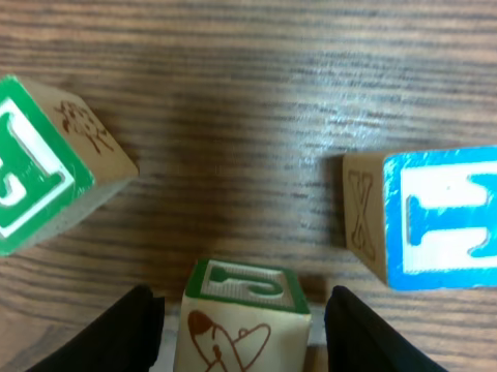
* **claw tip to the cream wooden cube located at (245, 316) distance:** 0.022 metres
